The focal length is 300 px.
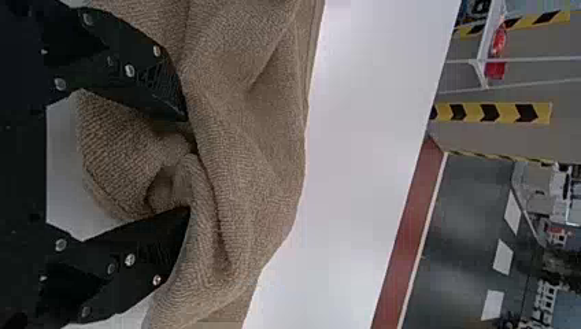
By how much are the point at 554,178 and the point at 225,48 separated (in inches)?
327.33

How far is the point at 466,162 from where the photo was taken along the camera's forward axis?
11.028 feet

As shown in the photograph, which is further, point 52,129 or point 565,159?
point 565,159

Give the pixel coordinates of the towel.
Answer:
[254, 137]

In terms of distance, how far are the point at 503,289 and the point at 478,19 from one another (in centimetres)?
631.1

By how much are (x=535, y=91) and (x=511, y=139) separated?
1.375ft

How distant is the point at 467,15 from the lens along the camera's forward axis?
7.235 feet

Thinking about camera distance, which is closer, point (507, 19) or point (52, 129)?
point (52, 129)

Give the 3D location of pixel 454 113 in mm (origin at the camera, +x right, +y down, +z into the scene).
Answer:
(1101, -347, 2046)

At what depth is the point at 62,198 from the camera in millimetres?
157

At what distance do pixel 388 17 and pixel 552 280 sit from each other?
12.775 m

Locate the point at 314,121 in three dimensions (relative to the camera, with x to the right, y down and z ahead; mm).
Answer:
(19, -41, 293)

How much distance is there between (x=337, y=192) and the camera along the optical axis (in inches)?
13.19

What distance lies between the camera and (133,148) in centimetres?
16.7

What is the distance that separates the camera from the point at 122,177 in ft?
0.545

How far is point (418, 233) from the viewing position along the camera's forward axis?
2.618m

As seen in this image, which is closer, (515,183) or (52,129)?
(52,129)

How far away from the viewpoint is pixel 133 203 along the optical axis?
17.3 centimetres
